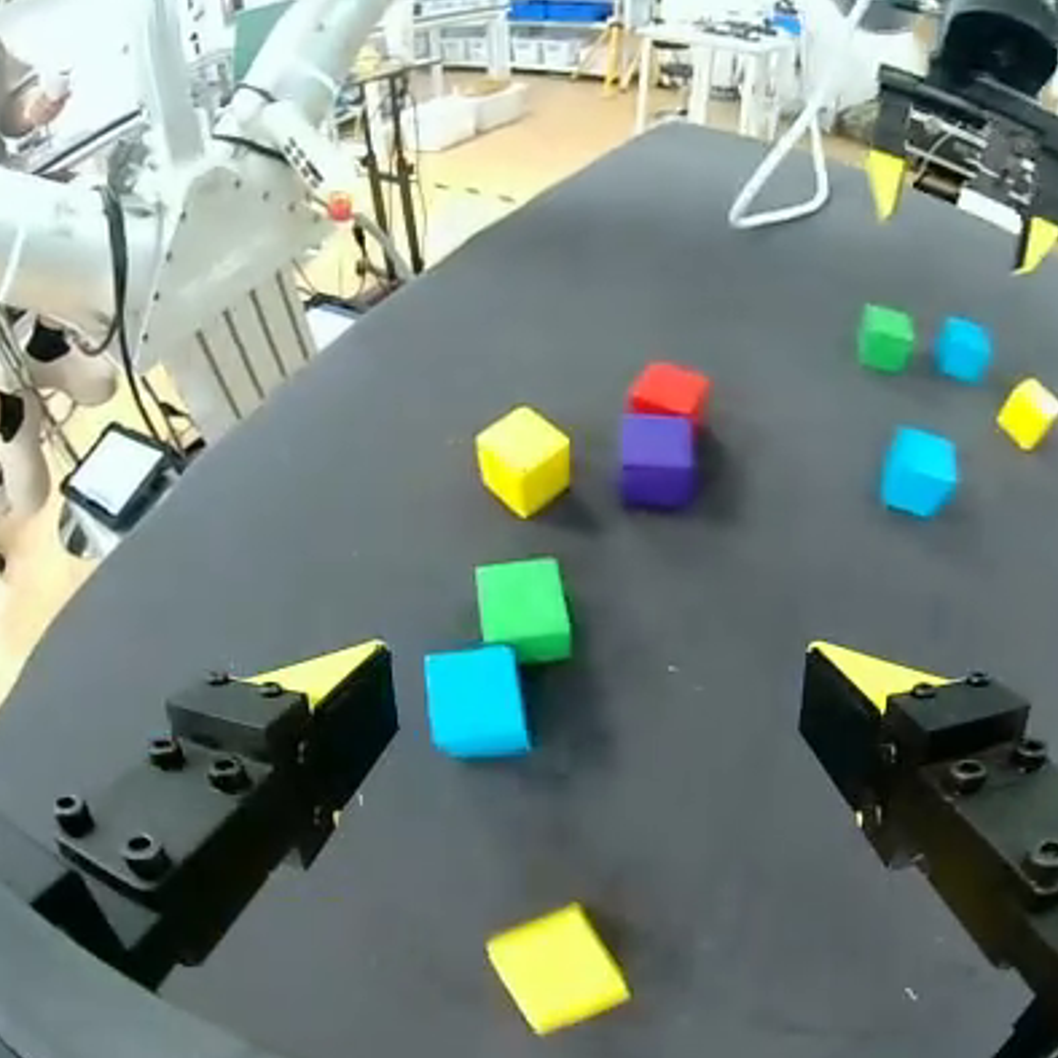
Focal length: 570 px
The real width of the green cube at <524, 608> is roughly 3.2 centimeters.
The real-world distance between the blue cube at <479, 699> and the green cube at <524, 608> is approximately 3.7 centimeters.
The distance from the camera to the blue cube at <479, 699> is 16.7 centimeters.
